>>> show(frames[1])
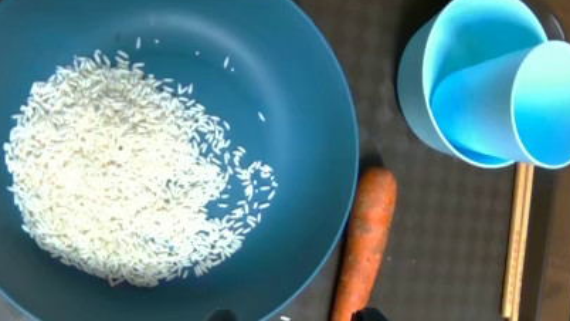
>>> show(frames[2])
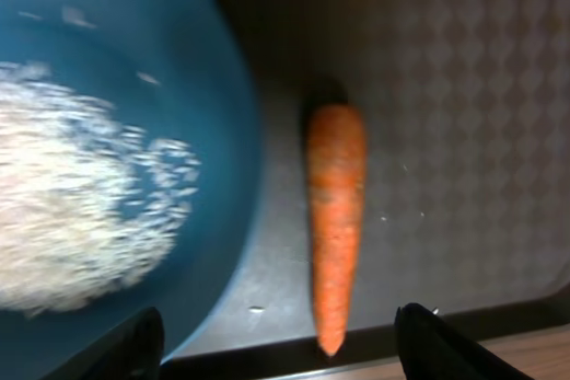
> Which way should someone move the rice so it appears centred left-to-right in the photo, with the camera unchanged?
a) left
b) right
b
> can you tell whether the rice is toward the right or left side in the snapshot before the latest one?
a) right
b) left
b
